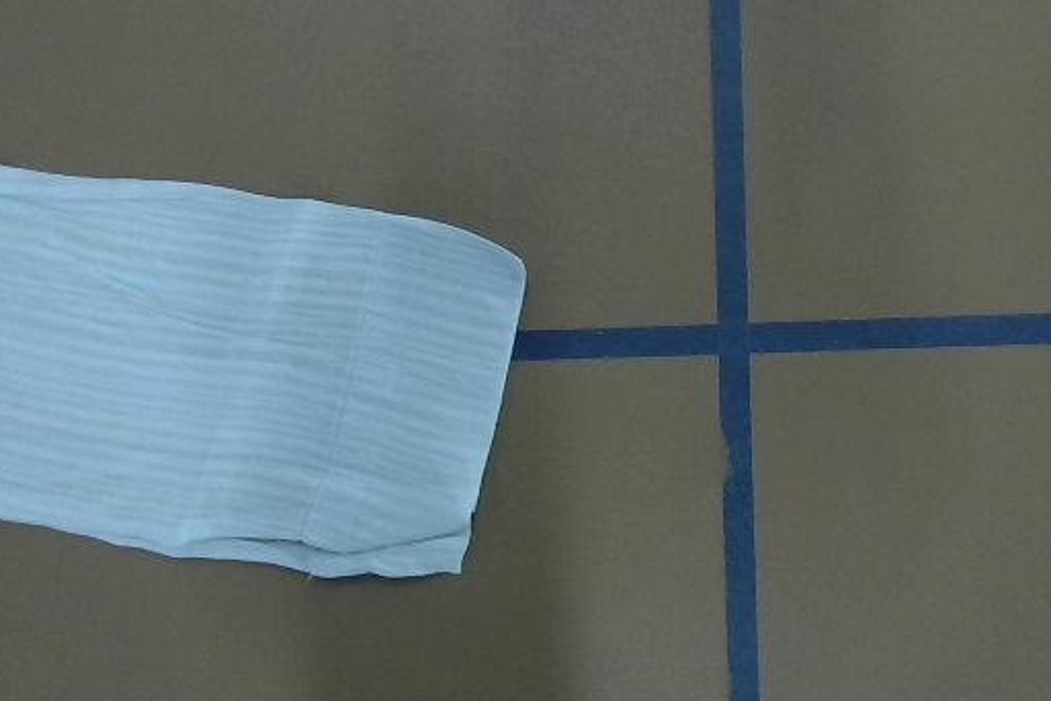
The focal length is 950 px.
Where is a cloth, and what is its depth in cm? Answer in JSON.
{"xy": [189, 372], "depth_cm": 31.5}
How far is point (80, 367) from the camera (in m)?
0.32
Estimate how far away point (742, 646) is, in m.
0.31
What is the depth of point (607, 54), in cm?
31.3
